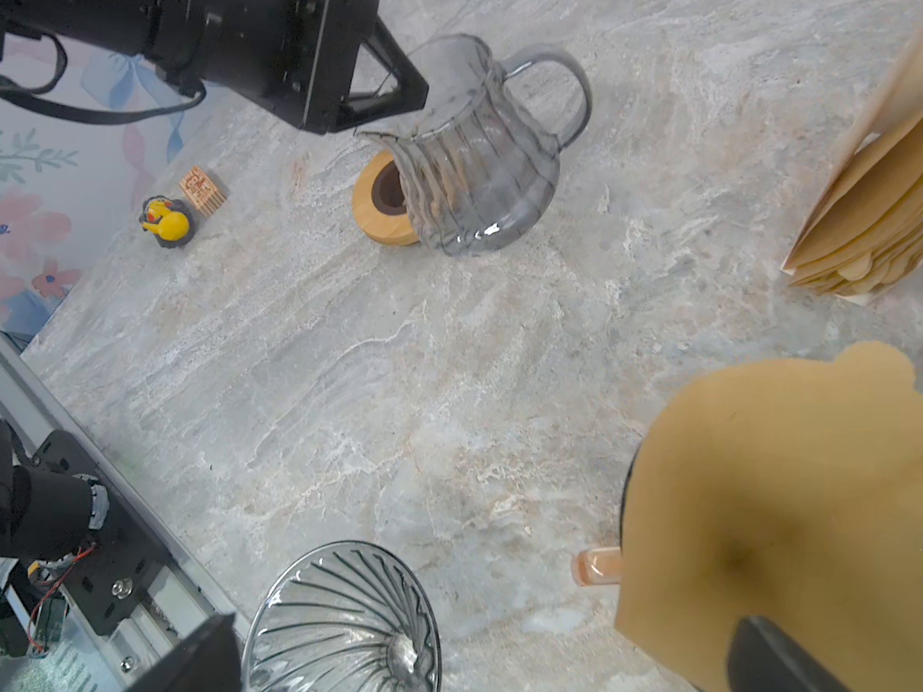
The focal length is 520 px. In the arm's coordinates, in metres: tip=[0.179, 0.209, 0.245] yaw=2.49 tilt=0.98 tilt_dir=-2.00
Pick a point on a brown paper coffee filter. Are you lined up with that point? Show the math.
Brown paper coffee filter: pixel (808, 513)
Where the gripper would land, going straight down: (613, 633)
Offset right in the image ≈ 0.082 m
Offset up in the image ≈ 0.034 m
Image right, in the arm's axes = (cos(yaw), sin(yaw)) = (cos(2.49), sin(2.49)) = (-0.795, 0.606)
Image up, in the arm's axes = (-sin(yaw), cos(yaw)) = (-0.606, -0.795)
Move = offset right × image right + offset up × image up = 0.082 × (-0.795, 0.606) + 0.034 × (-0.606, -0.795) = (-0.086, 0.023) m
Goal = tip + move = (0.179, 0.209) + (-0.086, 0.023) = (0.093, 0.232) m
Length of the move = √((-0.086)² + 0.023²) = 0.089 m
Lined up (within 0.02 m)? 0.089 ≥ 0.02, so no
